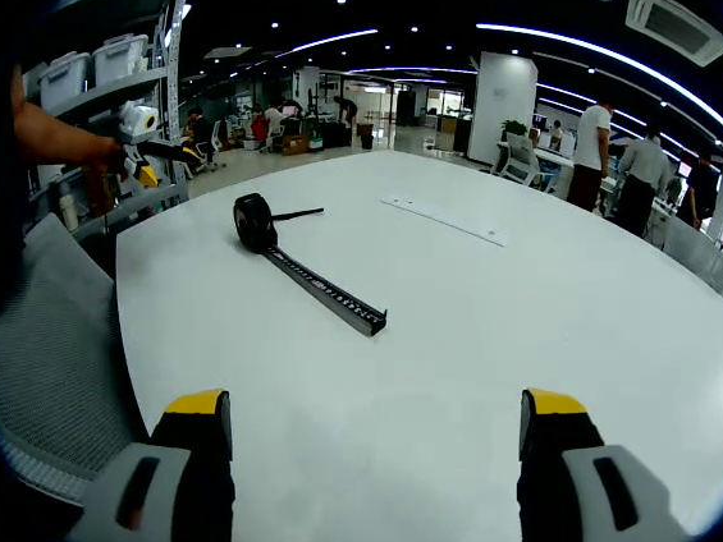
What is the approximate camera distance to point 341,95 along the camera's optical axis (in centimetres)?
533.4

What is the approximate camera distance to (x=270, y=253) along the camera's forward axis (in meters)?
0.406

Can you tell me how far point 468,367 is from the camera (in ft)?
0.815

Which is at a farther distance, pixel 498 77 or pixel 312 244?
pixel 498 77

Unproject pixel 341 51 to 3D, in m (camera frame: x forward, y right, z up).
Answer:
(4.976, -0.590, 5.306)

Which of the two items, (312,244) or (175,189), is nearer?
(312,244)

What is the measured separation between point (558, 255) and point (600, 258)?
0.487 feet

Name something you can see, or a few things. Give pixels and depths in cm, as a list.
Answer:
- tape measure (254, 223): 39.5 cm

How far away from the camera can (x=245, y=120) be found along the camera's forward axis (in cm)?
497.8

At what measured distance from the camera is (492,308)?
32.0 cm

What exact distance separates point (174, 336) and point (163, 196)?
987 mm

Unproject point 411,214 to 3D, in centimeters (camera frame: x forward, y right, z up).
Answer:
(56.1, 10.5, 12.1)

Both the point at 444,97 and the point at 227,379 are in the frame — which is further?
the point at 444,97

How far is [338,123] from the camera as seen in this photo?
473.8 centimetres

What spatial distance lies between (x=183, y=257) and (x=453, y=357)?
452 millimetres

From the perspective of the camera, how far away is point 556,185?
2.347m

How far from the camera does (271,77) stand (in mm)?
5110

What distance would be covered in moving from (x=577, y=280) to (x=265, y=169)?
406.3 cm
